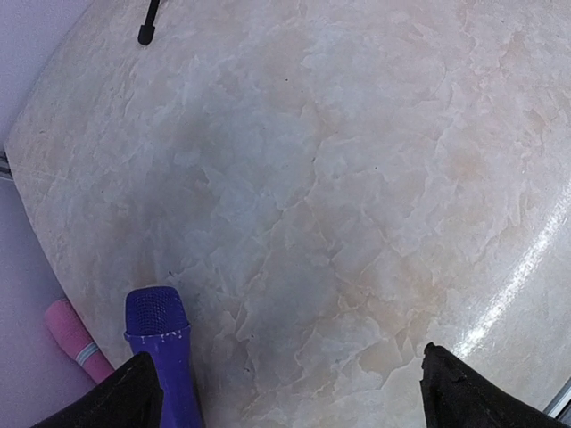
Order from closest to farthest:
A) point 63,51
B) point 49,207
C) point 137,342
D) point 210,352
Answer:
1. point 137,342
2. point 210,352
3. point 49,207
4. point 63,51

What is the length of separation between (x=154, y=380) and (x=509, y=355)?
8.21 inches

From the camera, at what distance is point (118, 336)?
0.243 meters

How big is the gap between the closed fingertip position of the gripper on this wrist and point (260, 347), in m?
0.122

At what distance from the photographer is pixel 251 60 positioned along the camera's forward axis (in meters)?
0.240

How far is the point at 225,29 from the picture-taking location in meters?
0.253

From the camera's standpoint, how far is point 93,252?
26.3 centimetres

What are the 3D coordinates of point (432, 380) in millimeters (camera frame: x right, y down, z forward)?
(47, 54, 85)

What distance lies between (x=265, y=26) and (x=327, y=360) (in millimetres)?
270

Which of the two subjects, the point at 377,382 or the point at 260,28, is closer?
the point at 377,382

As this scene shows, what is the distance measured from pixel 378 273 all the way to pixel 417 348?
0.056 m

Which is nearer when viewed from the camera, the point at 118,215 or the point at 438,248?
the point at 438,248

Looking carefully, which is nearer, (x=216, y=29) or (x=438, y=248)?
(x=438, y=248)

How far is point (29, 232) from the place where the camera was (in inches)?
13.39

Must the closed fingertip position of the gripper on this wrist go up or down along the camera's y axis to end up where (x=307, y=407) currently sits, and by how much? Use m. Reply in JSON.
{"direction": "down", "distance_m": 0.084}

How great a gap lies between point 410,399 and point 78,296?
1.016 feet

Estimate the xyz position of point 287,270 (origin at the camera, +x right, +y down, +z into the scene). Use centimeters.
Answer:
(0.1, 3.7, 20.9)

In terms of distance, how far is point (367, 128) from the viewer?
0.676ft

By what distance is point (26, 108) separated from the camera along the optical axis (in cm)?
35.2

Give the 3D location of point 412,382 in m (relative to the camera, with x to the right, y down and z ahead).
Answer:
(0.083, 0.111, 0.175)

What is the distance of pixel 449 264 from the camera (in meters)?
0.180

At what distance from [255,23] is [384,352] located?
281 millimetres

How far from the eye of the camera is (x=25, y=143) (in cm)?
33.5

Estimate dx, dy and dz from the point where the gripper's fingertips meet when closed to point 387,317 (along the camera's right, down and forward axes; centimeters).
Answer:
(6.3, 1.5, 9.2)

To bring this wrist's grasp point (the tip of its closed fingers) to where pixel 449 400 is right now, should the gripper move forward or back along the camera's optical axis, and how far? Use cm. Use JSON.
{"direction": "back", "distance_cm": 2.1}

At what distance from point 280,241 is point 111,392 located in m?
0.156

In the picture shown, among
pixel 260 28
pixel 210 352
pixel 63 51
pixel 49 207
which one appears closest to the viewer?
pixel 210 352
